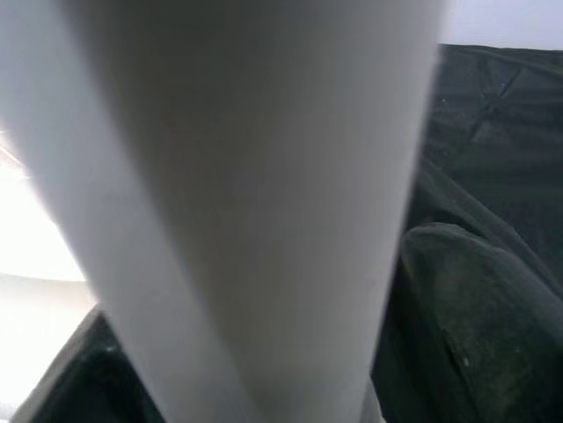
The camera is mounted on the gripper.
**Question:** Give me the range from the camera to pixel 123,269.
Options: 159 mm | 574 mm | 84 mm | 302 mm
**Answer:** 84 mm

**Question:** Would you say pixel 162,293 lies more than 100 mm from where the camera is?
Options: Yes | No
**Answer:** No

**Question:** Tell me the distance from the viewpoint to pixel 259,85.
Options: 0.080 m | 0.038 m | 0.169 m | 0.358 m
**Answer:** 0.080 m

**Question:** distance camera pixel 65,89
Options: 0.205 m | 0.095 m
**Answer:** 0.095 m

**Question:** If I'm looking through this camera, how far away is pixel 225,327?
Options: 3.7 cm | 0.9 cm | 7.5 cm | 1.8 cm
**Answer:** 7.5 cm

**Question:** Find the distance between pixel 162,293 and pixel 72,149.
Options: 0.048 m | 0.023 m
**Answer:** 0.048 m

